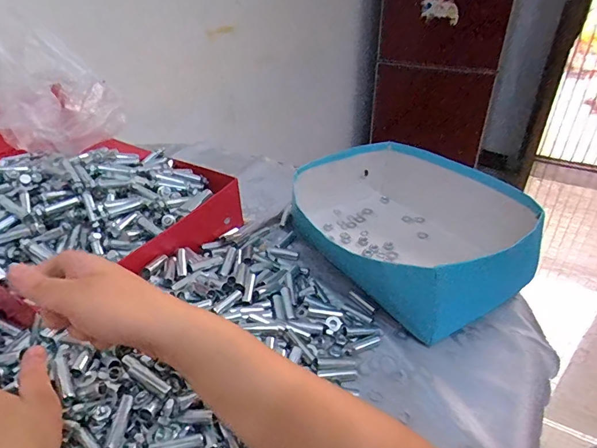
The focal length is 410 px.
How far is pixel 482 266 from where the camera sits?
1.348ft

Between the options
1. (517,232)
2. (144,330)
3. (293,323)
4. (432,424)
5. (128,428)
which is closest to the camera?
(144,330)

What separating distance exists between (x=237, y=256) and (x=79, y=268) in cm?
24.7

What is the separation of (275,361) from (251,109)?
47.32 inches

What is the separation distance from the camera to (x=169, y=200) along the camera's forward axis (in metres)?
0.540

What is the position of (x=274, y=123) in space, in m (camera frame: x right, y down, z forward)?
(-0.078, -0.329, 1.356)

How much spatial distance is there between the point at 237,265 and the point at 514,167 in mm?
2303

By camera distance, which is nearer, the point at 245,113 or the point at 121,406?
the point at 121,406

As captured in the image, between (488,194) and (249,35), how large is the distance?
0.936 metres

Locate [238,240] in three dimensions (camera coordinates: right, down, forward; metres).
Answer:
(-0.080, 0.023, 0.551)

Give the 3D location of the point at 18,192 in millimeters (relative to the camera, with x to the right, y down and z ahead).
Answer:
(-340, -38, 502)

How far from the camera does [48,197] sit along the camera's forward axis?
0.512 m

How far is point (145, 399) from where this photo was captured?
1.097 feet

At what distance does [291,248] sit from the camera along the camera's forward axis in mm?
575

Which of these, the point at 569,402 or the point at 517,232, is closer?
the point at 517,232

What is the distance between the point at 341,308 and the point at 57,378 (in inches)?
11.15

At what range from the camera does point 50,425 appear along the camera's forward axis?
0.285 meters

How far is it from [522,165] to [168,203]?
2262 millimetres

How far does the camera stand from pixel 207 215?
550 mm

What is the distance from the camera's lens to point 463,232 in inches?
23.18

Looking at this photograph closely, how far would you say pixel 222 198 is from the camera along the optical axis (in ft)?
1.857

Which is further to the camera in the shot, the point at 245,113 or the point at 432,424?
the point at 245,113

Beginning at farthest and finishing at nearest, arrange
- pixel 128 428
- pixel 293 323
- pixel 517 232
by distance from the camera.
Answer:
1. pixel 517 232
2. pixel 293 323
3. pixel 128 428
